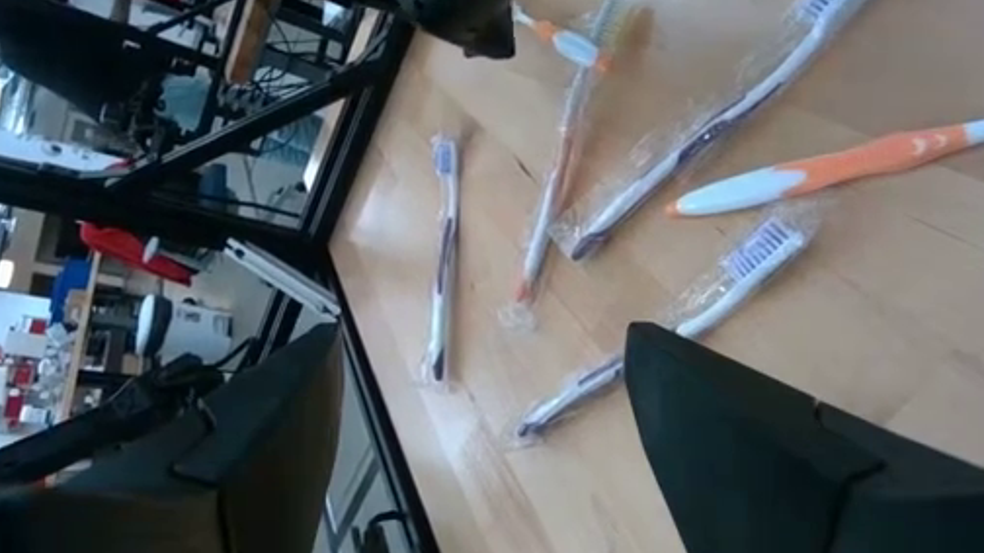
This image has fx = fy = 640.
left/right shift for the orange-and-white toothbrush @ <906, 149>:
15 cm right.
Own-frame vertical gripper shift toward the orange-and-white toothbrush @ <906, 149>:
Up.
